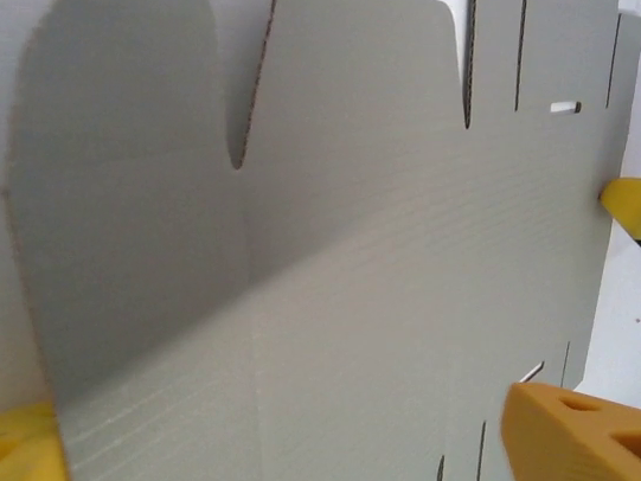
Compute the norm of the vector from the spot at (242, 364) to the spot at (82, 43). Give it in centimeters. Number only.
7.2
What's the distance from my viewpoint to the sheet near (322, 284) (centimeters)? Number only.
12.2
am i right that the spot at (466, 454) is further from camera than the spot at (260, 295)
yep
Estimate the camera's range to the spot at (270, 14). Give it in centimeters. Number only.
9.8
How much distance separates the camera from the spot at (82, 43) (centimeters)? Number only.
7.4
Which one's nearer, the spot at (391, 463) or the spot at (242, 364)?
spot at (242, 364)
